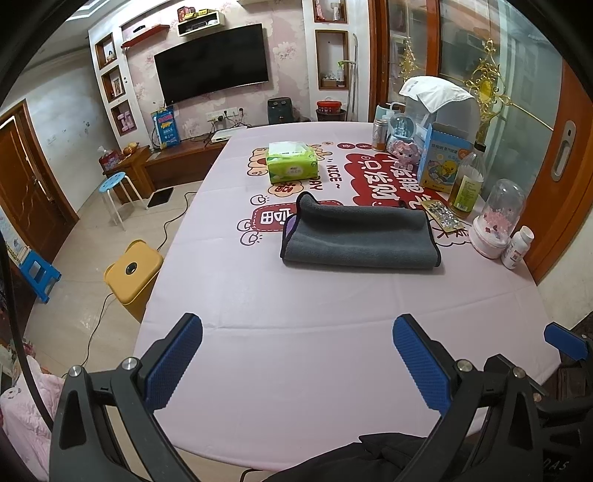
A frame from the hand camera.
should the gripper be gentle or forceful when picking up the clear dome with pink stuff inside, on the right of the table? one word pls Gentle
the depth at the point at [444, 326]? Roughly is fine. 304 mm
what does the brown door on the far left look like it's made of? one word Wood
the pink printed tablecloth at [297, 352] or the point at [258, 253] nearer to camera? the pink printed tablecloth at [297, 352]
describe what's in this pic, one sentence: A two-armed gripper with blue pads reaches over a table with a pale pink printed cloth, holding a folded dark grey cloth, a green tissue pack and some bottles, in a living room with a wall-mounted TV and stools.
